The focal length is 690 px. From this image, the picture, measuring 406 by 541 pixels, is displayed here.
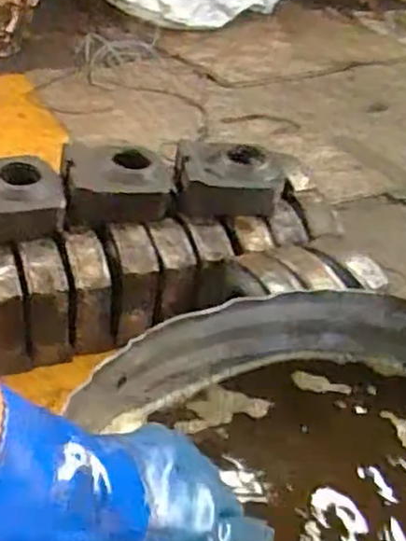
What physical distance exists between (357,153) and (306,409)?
1.38 metres

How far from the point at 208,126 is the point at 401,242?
0.70m

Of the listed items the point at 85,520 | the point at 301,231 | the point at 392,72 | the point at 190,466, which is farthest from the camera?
the point at 392,72

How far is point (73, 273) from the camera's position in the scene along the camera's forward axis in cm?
110.4

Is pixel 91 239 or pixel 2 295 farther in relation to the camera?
pixel 91 239

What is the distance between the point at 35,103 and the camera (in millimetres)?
2046

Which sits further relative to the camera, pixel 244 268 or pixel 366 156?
pixel 366 156

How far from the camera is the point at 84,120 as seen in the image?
6.695 ft

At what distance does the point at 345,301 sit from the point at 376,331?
2.00 inches

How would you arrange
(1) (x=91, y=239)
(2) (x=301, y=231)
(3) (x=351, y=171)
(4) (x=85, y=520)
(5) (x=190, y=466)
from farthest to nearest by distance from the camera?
(3) (x=351, y=171) > (2) (x=301, y=231) > (1) (x=91, y=239) > (5) (x=190, y=466) > (4) (x=85, y=520)

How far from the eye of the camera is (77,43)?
2.38m

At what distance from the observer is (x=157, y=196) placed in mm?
1230

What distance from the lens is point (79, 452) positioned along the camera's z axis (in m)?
0.41

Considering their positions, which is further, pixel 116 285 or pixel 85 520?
pixel 116 285

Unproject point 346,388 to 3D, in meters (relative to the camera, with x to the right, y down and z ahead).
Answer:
(0.143, 0.120, 0.718)

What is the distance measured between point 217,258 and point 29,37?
1.67m

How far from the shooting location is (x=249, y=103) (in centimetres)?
223.2

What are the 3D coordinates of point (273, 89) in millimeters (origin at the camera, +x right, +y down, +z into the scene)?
(214, -572, 2262)

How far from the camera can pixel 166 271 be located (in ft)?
3.79

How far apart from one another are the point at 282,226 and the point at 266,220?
0.102 feet

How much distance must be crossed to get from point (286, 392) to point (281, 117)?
1.52m

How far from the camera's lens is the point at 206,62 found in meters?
2.48

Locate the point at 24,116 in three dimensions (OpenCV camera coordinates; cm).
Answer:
(-52.2, -45.1, 198.6)
